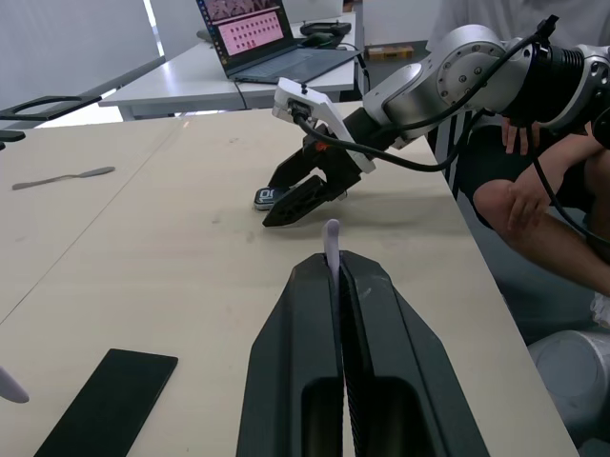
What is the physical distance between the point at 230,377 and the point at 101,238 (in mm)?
232

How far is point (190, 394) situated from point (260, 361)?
0.655 ft

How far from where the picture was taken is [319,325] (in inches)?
2.59

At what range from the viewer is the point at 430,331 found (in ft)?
0.221

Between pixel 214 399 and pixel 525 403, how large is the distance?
0.185 m

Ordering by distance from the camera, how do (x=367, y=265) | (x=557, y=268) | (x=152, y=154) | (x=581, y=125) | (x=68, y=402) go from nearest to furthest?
(x=367, y=265) < (x=68, y=402) < (x=581, y=125) < (x=152, y=154) < (x=557, y=268)

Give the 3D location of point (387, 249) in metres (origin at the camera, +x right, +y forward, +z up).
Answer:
(0.080, 0.327, -0.021)

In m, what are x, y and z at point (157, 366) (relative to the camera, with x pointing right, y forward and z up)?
(-0.094, 0.250, -0.095)

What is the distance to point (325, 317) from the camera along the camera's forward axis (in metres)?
0.067

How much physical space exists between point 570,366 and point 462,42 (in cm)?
28.9

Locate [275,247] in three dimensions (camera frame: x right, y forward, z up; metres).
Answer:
(-0.020, 0.344, -0.020)

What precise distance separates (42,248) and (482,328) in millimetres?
413

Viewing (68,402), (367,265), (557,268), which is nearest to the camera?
(367,265)

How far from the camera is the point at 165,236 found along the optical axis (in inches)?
14.90

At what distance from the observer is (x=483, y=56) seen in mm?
283

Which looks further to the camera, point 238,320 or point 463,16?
point 463,16

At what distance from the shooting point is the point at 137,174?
0.501m

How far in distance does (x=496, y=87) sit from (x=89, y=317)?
37.7 centimetres

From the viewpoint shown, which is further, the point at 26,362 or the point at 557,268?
the point at 557,268

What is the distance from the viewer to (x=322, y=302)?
0.232 feet

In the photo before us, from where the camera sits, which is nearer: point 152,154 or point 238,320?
point 238,320

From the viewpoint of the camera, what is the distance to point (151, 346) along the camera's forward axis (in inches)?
10.51

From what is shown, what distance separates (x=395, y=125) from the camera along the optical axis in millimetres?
334
